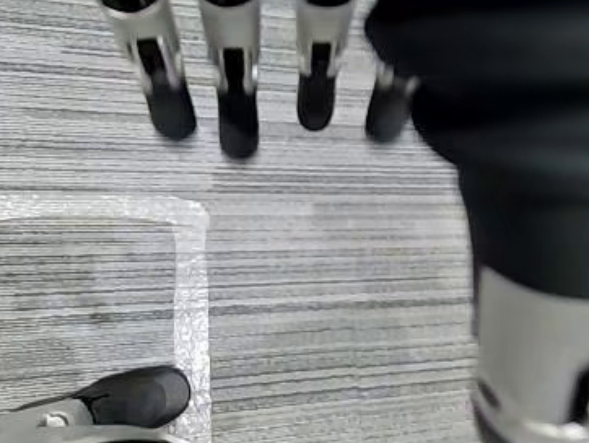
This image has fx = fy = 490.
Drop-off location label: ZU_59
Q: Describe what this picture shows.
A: A robot hand with silver and black fingers is held over a grey streaked surface that has a shiny strip of tape forming a corner.
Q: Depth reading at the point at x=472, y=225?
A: approx. 7.1 cm
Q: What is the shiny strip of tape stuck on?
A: A grey streaked surface
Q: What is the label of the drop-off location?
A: The drop-off location label is ZU_59.
